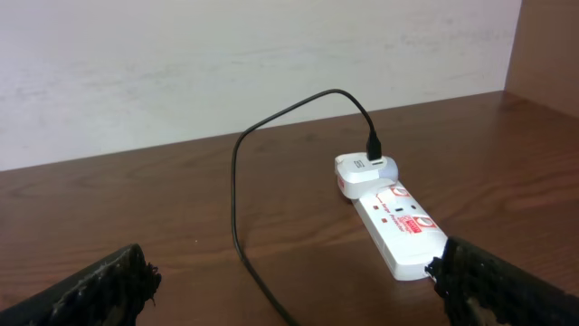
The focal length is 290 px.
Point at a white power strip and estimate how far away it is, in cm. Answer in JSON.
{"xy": [409, 236], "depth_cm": 28.9}
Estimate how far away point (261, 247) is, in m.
0.334
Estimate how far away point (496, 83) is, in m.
0.636
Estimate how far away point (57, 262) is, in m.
0.354
